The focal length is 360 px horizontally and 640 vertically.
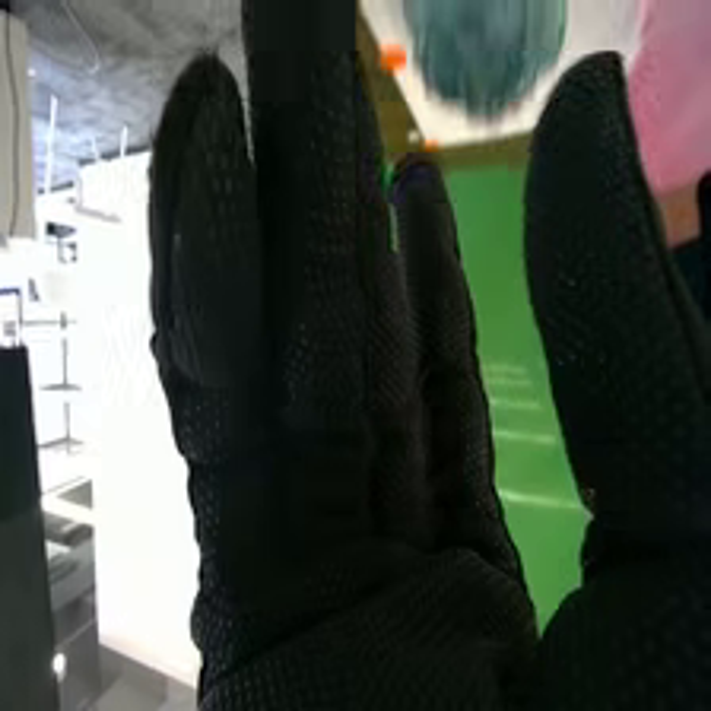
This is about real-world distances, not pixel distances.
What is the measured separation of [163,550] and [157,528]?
4.28 inches

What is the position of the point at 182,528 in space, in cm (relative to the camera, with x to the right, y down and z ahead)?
(-134.1, 74.9, 271.4)

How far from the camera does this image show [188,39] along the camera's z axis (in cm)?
160.9

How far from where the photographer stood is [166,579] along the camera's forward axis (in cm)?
276.0

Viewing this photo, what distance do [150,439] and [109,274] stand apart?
0.762m

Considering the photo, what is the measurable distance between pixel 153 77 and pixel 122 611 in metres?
2.373

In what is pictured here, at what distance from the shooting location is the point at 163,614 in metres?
2.778

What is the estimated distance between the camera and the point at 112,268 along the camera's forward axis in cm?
267.2

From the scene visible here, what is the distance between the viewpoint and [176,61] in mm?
1731

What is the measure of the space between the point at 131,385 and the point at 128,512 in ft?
1.885

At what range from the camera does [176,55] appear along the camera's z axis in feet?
5.552

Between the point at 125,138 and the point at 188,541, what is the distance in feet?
5.439

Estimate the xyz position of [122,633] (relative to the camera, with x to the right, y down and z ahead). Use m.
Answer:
(-1.907, 1.269, 2.865)

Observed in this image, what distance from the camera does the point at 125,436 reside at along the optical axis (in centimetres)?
279.6

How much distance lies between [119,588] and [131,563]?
0.599 feet

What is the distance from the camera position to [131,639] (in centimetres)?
284.8

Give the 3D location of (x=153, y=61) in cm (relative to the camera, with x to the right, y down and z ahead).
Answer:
(-100.1, -80.1, 173.8)

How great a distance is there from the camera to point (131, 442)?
9.135ft
